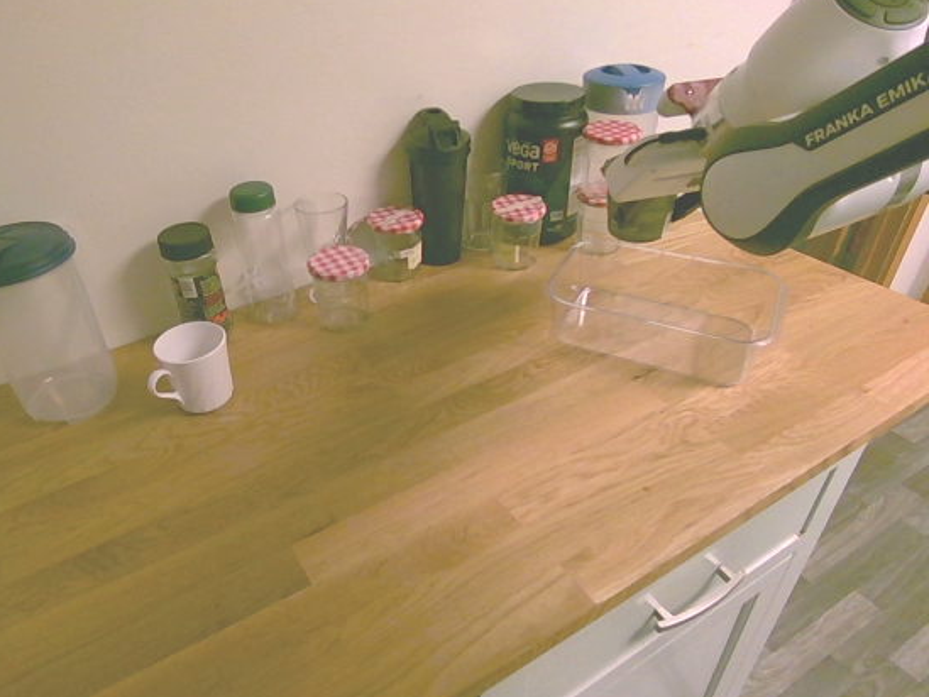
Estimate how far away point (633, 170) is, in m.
0.639
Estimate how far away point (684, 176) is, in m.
0.658
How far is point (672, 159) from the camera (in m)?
0.621
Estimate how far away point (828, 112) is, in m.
0.419
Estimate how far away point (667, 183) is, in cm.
66.3
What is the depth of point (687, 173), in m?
0.657
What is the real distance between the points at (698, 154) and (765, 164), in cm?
17.4
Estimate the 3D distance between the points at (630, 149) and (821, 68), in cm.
17.3
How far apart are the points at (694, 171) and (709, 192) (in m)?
0.167
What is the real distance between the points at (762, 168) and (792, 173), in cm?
2.1
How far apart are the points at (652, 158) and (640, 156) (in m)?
0.011
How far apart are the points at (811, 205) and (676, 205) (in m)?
0.352
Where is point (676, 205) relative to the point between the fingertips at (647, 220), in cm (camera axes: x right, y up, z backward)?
3.0, 1.6, 1.1
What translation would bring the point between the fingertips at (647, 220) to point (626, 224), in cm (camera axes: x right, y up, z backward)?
-3.5, -1.0, 2.9
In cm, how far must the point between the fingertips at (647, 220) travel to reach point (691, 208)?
5.2
